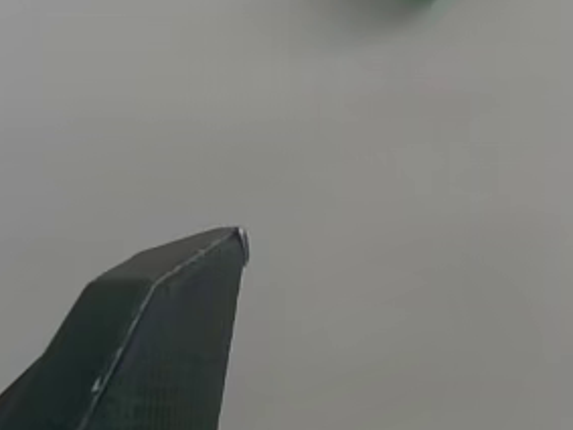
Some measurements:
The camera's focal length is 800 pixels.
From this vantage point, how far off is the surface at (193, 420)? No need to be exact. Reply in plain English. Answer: From the lens, the surface at (193, 420) is about 8cm away.
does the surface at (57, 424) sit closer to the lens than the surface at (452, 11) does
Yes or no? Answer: yes
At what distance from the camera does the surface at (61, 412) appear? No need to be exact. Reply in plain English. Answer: From the viewpoint of this photo, the surface at (61, 412) is 7cm away.
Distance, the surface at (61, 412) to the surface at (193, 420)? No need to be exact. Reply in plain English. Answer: As the crow flies, the surface at (61, 412) to the surface at (193, 420) is 2cm.
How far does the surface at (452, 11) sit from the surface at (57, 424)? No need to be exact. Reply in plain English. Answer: Between the surface at (57, 424) and the surface at (452, 11), the distance is 16cm.
